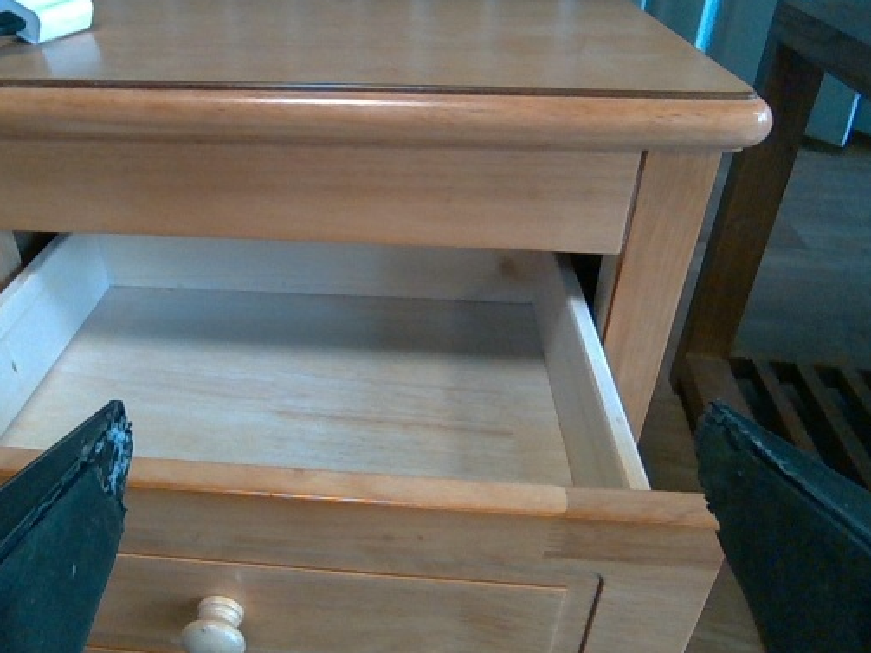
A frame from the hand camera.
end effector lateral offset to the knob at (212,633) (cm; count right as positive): -5.8
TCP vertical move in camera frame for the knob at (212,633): down
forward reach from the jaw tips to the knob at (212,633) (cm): 8.0
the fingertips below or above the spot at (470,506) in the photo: above
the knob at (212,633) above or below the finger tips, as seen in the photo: below
